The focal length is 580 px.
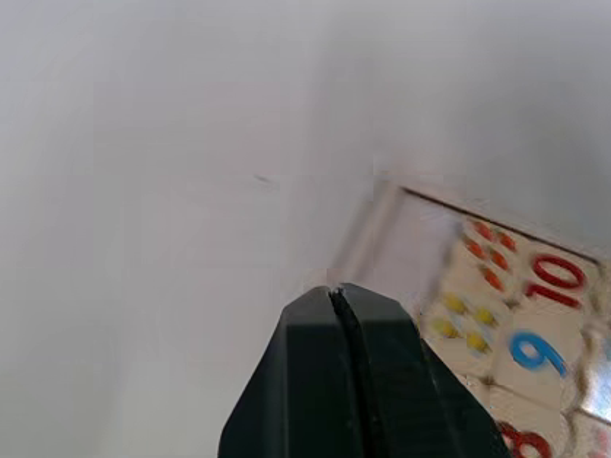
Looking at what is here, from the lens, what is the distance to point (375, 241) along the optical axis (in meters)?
0.24

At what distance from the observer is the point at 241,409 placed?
0.223ft

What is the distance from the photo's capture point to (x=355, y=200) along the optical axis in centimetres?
25.0

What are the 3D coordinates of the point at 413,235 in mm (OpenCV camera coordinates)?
(44, 3, 239)

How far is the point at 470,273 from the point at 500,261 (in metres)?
0.01

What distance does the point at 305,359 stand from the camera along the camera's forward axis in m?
0.07

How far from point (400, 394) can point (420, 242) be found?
0.17 metres

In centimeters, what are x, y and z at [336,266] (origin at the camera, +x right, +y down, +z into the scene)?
(1.2, 1.5, 22.6)

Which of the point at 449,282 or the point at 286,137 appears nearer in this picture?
the point at 449,282

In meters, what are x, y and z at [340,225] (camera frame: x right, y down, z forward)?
(0.014, -0.001, 0.240)

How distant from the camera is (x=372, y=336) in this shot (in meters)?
0.07

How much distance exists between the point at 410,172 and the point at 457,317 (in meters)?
0.08

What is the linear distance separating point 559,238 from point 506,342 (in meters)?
0.06

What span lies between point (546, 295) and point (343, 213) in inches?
3.37

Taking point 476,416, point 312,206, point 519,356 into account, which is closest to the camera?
point 476,416

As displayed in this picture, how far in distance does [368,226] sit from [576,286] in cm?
8.5

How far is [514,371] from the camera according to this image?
20.2 cm

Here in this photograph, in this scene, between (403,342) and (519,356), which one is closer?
(403,342)

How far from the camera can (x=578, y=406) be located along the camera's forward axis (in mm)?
195

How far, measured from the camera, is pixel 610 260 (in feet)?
0.79

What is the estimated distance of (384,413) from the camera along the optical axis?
6.3cm

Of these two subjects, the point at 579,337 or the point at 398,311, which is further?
the point at 579,337

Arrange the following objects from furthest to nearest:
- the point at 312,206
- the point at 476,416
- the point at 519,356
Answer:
the point at 312,206 → the point at 519,356 → the point at 476,416
